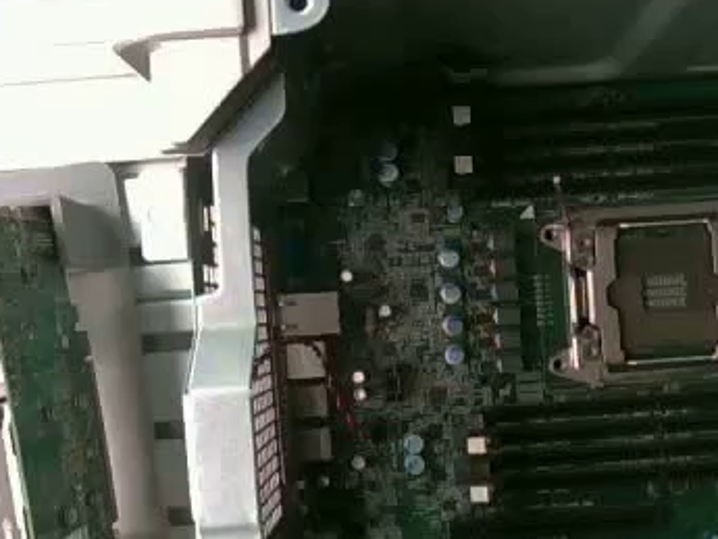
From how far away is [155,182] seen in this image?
0.383 metres

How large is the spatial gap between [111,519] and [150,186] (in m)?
0.147

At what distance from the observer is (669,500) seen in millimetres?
338

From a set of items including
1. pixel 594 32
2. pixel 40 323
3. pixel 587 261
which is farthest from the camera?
pixel 587 261

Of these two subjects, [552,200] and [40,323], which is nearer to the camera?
[40,323]

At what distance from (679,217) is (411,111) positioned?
0.124m

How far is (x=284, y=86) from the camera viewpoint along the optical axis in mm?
224

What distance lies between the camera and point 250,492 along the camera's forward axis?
0.667 feet

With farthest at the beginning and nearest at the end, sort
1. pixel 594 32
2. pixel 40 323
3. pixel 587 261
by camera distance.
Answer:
pixel 587 261 → pixel 40 323 → pixel 594 32

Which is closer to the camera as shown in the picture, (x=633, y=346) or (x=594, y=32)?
(x=594, y=32)

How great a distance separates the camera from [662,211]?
342 mm

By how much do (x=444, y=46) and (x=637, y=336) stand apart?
0.145m

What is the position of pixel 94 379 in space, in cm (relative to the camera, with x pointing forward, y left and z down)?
(36.0, 11.2, 4.8)

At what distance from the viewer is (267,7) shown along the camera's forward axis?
0.212 metres

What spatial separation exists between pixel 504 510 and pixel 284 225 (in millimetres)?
154

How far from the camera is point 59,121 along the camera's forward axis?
389 mm

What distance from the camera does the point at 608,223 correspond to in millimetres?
343

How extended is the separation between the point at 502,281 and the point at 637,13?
0.120 metres

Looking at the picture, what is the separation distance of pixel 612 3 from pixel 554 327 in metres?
0.138

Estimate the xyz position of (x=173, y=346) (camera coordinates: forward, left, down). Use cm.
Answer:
(37.9, 8.3, 3.5)

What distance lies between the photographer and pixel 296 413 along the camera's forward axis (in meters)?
0.336

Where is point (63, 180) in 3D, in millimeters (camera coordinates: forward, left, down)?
(382, 131, -39)

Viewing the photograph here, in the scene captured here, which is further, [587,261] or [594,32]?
[587,261]
